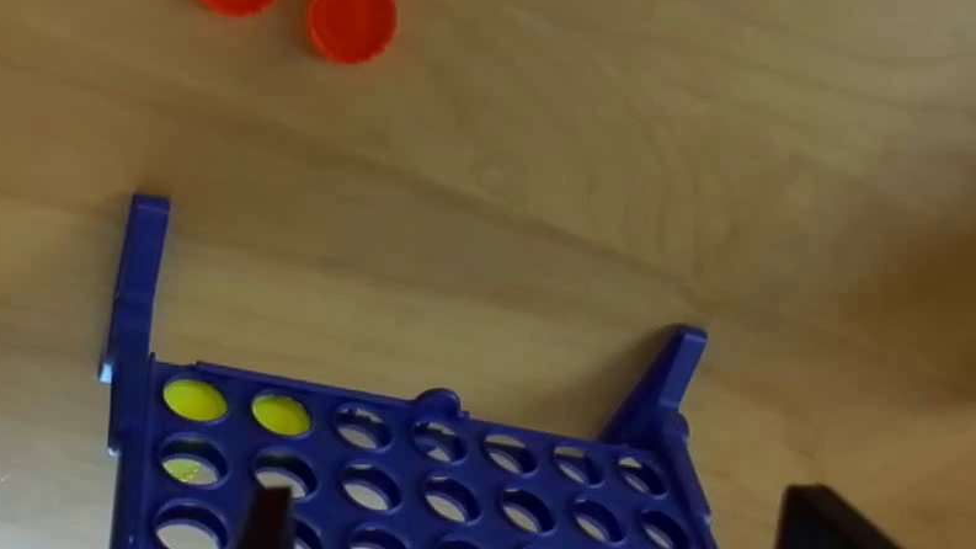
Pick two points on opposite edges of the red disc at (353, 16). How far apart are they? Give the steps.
True size ≈ 3.1 cm
Edge pixels: (307, 16), (396, 16)
Apparent size = 396 − 307 = 89 px
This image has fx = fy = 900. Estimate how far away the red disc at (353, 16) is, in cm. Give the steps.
Distance from the camera = focal length × true size / apparent size = 900 × 3.1 / 89 = 31.3 cm
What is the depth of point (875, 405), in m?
0.50
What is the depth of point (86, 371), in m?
0.42
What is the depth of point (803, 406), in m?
0.50
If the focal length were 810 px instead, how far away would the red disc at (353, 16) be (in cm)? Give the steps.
Distance from the camera = focal length × true size / apparent size = 810 × 3.1 / 89 = 28.2 cm
